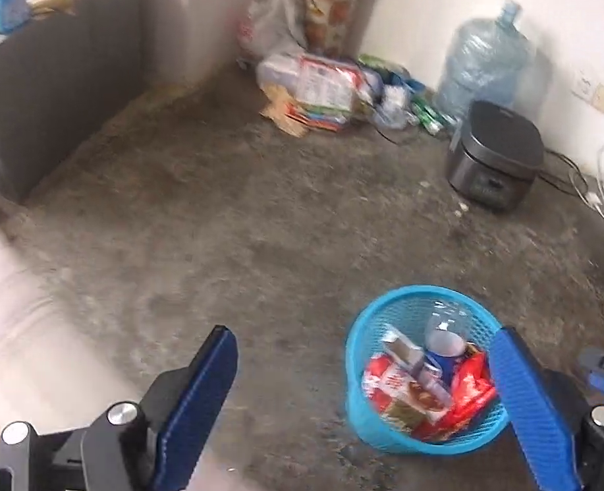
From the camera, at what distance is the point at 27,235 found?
79.6 centimetres

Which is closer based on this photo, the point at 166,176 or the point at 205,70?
the point at 166,176

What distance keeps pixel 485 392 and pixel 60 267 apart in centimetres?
83.9

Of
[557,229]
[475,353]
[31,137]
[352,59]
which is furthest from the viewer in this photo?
[352,59]

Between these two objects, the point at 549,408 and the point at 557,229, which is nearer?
the point at 549,408

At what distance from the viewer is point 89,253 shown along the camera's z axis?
2.613ft

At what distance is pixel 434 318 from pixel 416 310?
0.101ft

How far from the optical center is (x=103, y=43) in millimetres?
900

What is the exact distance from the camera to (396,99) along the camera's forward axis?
1205mm

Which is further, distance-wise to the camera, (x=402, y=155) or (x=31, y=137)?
(x=402, y=155)

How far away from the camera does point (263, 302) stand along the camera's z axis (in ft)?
2.581

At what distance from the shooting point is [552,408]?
0.073m

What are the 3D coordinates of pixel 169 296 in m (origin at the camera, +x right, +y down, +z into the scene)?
(-0.262, 0.101, 0.766)

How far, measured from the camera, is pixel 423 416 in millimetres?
538

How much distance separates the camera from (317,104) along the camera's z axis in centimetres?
114.9

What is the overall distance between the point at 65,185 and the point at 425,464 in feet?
3.335

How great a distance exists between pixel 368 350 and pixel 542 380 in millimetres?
513

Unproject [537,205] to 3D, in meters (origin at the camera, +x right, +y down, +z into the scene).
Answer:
(0.720, -0.122, 1.090)

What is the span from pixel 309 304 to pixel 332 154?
478 mm

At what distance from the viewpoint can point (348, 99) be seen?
45.30 inches

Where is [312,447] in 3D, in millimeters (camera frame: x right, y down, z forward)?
(9, 339, 623)

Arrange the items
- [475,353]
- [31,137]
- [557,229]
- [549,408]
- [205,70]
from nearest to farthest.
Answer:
[549,408] → [475,353] → [31,137] → [557,229] → [205,70]

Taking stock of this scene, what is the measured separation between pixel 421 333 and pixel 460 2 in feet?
3.865
